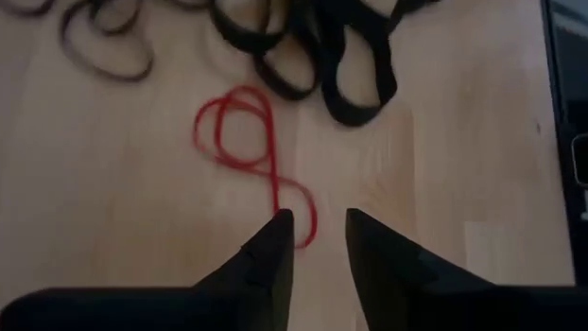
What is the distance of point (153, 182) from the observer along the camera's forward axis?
14.3 centimetres

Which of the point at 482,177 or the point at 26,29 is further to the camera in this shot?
the point at 482,177

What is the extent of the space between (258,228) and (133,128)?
78mm

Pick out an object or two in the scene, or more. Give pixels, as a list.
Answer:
- red rubber band (252, 154)

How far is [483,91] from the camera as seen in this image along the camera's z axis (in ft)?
0.803

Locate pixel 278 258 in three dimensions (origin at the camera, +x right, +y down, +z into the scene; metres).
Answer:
(-0.003, 0.021, 0.068)

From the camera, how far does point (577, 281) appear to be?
0.806ft

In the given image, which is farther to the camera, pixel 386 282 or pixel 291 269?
pixel 291 269

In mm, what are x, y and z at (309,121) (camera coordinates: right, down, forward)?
(9, -26, 179)

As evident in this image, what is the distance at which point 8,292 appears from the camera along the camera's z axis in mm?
116

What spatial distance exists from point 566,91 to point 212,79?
319mm

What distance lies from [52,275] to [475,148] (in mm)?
264

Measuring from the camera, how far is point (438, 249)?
19.8cm

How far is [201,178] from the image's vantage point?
0.151 meters

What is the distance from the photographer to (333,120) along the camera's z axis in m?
0.186

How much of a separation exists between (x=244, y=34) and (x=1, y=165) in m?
0.123

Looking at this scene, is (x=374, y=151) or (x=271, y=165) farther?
(x=374, y=151)

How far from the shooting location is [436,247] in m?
0.198
